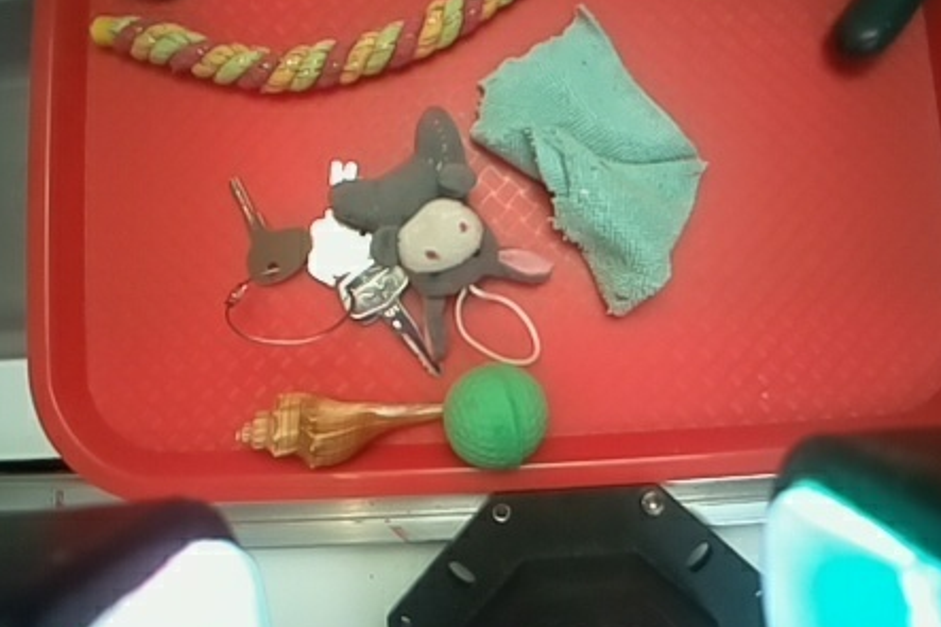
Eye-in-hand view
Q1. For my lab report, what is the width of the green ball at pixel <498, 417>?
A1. 40 millimeters

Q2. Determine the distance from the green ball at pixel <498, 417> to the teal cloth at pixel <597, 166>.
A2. 110 millimeters

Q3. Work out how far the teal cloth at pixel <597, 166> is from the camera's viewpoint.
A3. 291 millimeters

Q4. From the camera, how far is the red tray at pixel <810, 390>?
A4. 294 millimeters

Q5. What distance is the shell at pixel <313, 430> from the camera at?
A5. 277 millimeters

